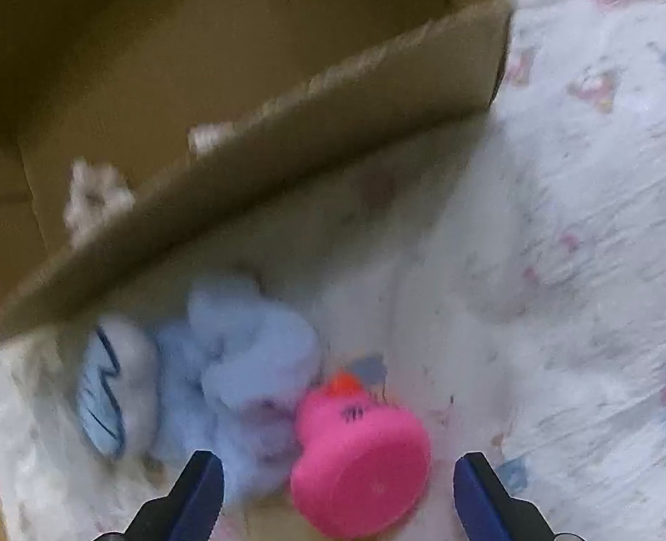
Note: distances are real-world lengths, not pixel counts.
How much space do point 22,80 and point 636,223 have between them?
0.355m

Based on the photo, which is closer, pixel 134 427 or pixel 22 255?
pixel 134 427

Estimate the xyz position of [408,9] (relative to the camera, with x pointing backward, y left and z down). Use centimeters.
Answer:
(-16.1, -3.1, -11.5)

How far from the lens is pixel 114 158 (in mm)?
221

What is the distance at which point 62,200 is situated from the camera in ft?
0.795

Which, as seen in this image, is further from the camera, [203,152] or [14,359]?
[14,359]

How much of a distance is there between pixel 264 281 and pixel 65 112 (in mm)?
195

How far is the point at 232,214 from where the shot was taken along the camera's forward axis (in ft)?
0.583

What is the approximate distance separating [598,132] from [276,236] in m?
0.127

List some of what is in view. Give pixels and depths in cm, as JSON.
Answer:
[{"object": "pink rubber duck", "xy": [360, 470], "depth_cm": 10.8}, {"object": "cardboard box", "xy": [273, 117], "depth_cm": 8.8}, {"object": "blue plush toy", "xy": [231, 369], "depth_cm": 13.2}]

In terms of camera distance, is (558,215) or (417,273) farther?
(417,273)

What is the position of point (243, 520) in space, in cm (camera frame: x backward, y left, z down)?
(-15.7, 3.9, 10.3)

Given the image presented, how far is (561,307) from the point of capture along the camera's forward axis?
115mm

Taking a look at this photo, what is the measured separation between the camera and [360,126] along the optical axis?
123mm

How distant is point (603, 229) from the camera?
11.1 cm

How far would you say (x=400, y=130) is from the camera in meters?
0.146

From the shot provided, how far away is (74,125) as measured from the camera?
0.759 feet

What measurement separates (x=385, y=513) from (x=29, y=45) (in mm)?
323
